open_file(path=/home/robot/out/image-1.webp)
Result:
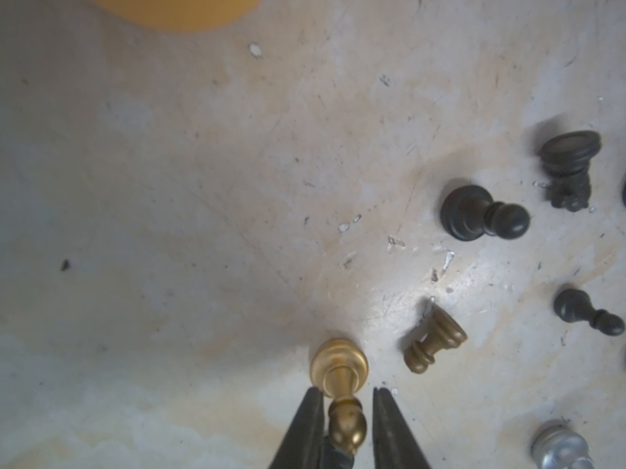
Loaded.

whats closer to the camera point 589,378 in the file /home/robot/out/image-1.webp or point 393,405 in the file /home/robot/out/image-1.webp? point 393,405 in the file /home/robot/out/image-1.webp
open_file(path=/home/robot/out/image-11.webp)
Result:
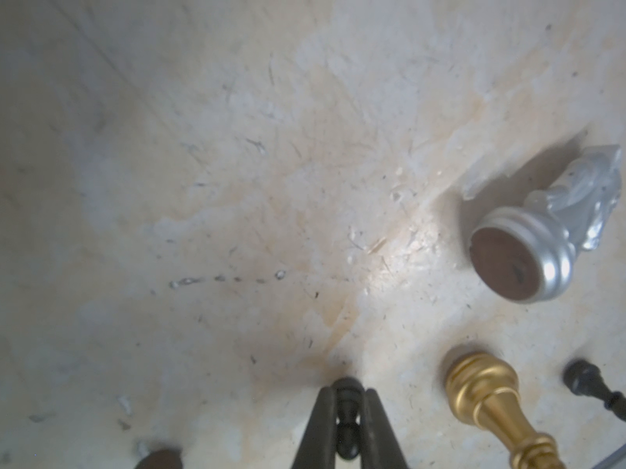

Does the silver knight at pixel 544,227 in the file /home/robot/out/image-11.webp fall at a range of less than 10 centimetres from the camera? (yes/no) yes
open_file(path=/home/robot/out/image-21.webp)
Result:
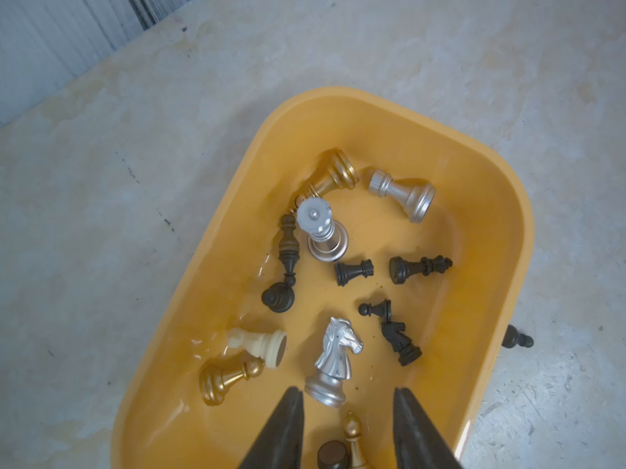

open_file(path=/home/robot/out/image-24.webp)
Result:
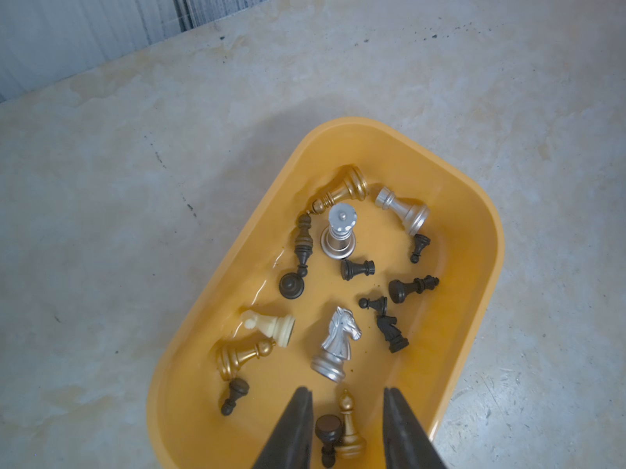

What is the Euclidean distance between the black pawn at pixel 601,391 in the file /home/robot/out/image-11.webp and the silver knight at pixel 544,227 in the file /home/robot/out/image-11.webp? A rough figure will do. roughly 10 centimetres
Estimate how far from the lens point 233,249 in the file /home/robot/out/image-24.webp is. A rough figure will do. roughly 17 centimetres
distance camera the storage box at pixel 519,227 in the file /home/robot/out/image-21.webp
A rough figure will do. roughly 13 centimetres
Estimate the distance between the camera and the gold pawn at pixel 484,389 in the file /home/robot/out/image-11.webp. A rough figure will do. roughly 9 centimetres
